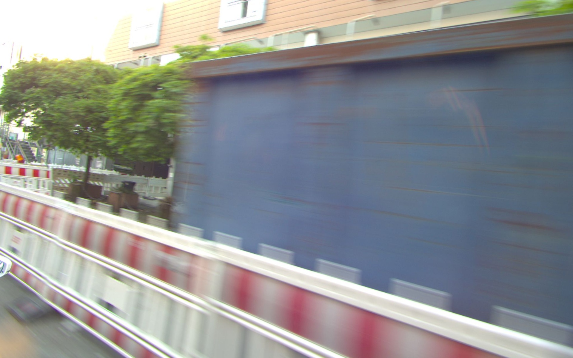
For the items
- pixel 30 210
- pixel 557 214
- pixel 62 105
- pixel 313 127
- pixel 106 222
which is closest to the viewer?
pixel 557 214

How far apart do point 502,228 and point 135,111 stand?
6755 millimetres

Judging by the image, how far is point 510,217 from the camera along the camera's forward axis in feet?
4.30

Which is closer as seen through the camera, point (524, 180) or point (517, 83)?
point (524, 180)

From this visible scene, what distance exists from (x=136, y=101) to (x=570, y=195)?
6581 mm

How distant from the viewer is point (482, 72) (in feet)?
3.87

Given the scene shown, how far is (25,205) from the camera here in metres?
3.59

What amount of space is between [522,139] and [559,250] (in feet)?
1.52

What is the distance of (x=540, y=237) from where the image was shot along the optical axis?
115cm

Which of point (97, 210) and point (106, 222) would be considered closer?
point (106, 222)

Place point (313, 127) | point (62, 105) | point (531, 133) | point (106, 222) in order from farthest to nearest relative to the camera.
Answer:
point (62, 105) > point (106, 222) > point (313, 127) > point (531, 133)

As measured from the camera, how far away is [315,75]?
4.80 feet

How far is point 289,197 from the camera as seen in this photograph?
1826 mm

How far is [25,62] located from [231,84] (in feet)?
41.9

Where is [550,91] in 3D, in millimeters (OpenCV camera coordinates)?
(967, -339, 1086)

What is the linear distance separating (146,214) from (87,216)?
5.94 feet

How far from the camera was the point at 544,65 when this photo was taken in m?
1.07

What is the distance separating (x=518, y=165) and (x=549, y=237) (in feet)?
1.01

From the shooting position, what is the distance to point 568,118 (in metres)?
1.22

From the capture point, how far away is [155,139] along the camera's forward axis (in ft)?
18.8

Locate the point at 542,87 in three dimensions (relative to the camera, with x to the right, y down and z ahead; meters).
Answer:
(0.93, -0.35, 1.08)

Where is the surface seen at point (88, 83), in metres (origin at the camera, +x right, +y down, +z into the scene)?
(-6.63, -3.32, 9.81)

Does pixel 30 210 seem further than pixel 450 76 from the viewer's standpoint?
Yes
